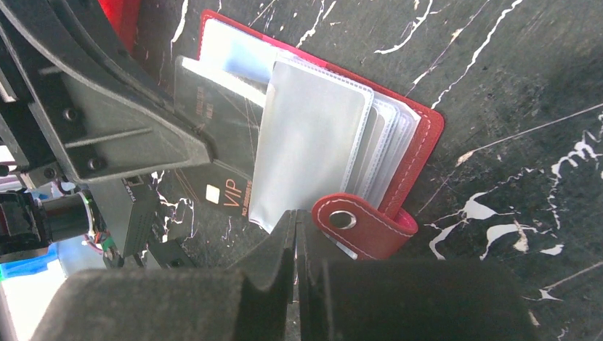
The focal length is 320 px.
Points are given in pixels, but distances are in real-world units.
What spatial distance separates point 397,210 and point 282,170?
0.181 feet

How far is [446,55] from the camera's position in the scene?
0.110 metres

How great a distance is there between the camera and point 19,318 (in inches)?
33.04

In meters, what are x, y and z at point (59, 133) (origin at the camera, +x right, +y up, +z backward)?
(-0.127, 0.020, -0.163)

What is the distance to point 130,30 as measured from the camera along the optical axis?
0.882 feet

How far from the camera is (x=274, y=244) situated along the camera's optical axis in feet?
0.324

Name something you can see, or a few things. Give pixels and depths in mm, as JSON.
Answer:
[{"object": "thin dark credit card", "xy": [217, 165], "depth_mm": 179}, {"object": "red snap strap", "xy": [362, 223], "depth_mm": 120}]

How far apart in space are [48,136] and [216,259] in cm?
14.0

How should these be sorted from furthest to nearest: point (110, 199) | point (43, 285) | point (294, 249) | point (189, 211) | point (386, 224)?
point (43, 285) > point (110, 199) > point (189, 211) > point (386, 224) > point (294, 249)

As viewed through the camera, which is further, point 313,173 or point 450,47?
point 313,173

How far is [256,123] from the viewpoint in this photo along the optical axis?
6.04 inches

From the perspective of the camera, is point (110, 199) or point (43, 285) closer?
point (110, 199)

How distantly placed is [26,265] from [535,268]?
1.065 m

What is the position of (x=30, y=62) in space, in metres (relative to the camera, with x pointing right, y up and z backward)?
(-0.132, 0.052, -0.152)

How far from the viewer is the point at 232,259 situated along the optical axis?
0.760 ft

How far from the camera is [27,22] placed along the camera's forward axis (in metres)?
0.145

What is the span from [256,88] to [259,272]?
0.099 metres

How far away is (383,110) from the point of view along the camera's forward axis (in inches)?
4.45
